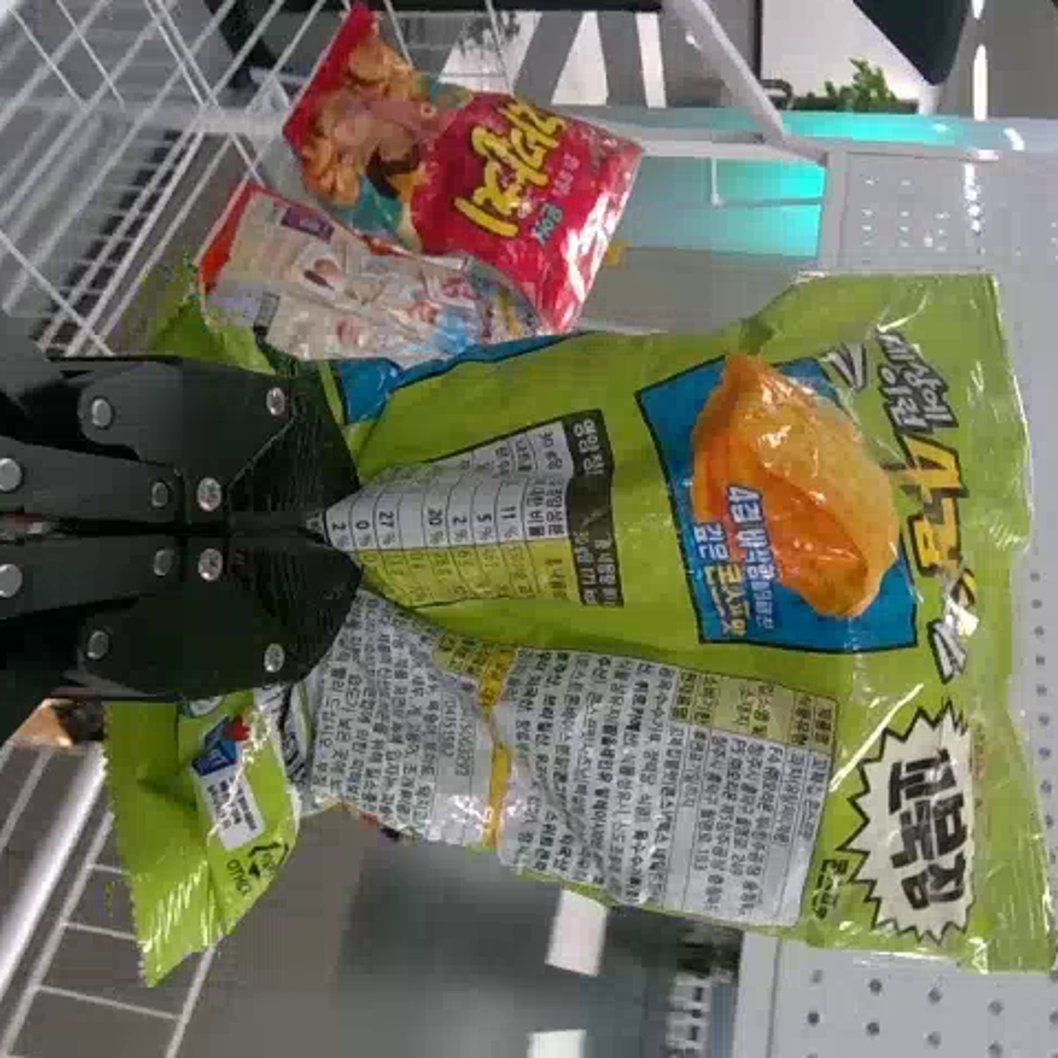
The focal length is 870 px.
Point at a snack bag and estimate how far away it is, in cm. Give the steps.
Position in the image: (492, 177)
Endpoints: (306, 90), (608, 245)
Size in pixels = √((608 - 306)² + (245 - 90)²) = 339 px
Real size ≈ 22.3 cm
Distance = focal length · real size / size in pixels = 870 · 22.3 / 339 = 57.2 cm
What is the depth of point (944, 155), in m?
0.630
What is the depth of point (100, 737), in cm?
38.3
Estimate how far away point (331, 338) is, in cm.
48.2
